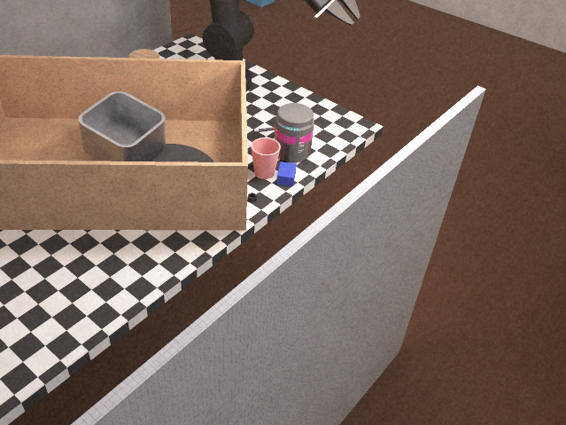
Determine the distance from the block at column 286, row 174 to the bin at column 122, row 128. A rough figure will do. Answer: 0.4 meters
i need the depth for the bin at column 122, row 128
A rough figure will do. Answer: 1.4 meters
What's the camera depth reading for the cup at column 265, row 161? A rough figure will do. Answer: 1.3 meters
